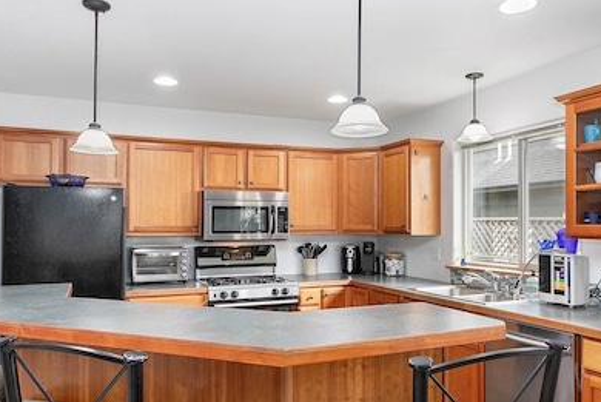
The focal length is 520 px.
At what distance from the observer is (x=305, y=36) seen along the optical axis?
3.10 m

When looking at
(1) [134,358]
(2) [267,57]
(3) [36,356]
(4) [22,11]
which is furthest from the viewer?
(2) [267,57]

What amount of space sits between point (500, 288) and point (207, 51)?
2.61 meters

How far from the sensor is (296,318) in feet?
6.23

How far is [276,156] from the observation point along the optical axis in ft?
16.2

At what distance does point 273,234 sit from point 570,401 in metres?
2.84

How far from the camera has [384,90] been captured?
4.25 m

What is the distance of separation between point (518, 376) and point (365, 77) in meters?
2.29

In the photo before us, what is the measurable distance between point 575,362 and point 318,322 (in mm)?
1512

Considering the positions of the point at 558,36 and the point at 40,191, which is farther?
the point at 40,191

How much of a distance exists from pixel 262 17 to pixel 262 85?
1.29 metres

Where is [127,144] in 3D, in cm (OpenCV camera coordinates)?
(-144, -46, 444)

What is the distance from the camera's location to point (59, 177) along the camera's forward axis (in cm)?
390

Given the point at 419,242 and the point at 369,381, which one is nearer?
the point at 369,381

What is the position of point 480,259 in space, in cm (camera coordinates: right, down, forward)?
(150, 49, 431)

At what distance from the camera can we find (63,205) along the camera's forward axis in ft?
12.5

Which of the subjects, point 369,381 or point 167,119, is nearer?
point 369,381

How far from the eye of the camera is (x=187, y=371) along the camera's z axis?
1.78 m

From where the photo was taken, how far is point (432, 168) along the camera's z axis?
4.63m

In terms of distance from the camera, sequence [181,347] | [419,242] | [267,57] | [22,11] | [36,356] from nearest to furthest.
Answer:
[181,347] < [36,356] < [22,11] < [267,57] < [419,242]

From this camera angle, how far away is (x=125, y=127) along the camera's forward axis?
475 cm

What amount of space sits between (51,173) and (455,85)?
10.6ft

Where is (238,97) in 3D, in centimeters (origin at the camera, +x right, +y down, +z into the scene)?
(-52, -86, 452)
